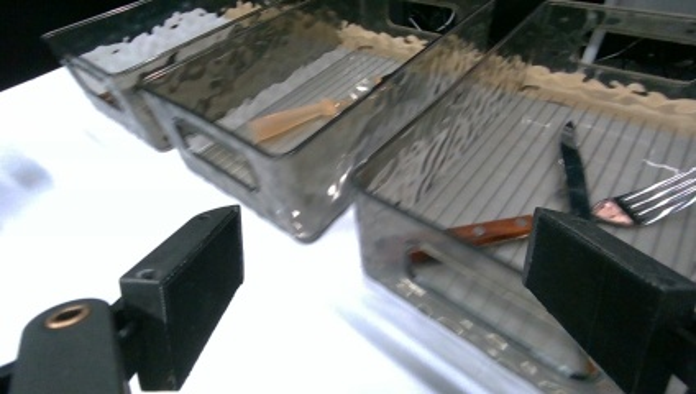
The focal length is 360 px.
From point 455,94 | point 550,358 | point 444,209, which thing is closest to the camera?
point 550,358

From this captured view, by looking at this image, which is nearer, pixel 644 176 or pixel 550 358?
pixel 550 358

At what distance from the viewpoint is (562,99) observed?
1.037ft

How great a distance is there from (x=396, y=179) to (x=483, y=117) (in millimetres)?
123

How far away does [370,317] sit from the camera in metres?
0.197

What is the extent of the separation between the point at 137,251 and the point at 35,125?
0.844 feet

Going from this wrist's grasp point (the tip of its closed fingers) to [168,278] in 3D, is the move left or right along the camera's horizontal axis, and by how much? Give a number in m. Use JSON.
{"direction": "left", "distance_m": 0.040}

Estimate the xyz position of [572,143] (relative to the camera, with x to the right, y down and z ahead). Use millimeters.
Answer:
(170, -40, 268)

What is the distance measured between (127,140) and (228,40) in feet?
0.476

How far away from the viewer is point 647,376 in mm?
64

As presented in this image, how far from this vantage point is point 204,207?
0.268 m

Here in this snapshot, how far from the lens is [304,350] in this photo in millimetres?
188

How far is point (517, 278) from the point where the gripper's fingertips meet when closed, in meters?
0.051

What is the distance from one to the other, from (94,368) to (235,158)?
269mm

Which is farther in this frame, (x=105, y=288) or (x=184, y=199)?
(x=184, y=199)

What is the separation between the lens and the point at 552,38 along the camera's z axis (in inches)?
11.78

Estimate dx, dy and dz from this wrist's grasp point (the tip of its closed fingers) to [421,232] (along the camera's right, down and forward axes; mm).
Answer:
(21, 8, 34)

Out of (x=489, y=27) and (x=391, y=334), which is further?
(x=489, y=27)

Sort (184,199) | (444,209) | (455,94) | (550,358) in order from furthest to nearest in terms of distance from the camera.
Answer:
(184,199) > (444,209) > (455,94) > (550,358)

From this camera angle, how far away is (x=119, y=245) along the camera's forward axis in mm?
251

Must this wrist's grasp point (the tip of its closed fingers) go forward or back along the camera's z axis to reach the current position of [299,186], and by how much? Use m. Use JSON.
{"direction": "forward", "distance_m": 0.087}

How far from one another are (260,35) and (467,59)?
182mm

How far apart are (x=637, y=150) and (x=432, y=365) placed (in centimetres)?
22.9

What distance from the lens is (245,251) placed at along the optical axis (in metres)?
0.236

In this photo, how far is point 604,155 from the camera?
0.265m

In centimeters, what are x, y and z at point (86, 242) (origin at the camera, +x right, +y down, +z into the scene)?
(-19.0, 3.3, 25.7)

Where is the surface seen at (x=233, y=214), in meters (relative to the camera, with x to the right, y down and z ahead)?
(-0.029, 0.004, 0.090)
